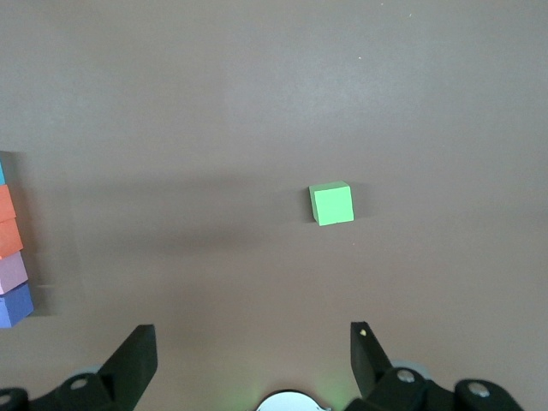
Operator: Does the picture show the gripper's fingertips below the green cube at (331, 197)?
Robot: yes
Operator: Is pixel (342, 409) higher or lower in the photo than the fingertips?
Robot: lower
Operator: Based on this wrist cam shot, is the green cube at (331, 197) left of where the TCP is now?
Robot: no
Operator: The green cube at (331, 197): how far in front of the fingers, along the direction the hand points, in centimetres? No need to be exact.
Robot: 39 centimetres
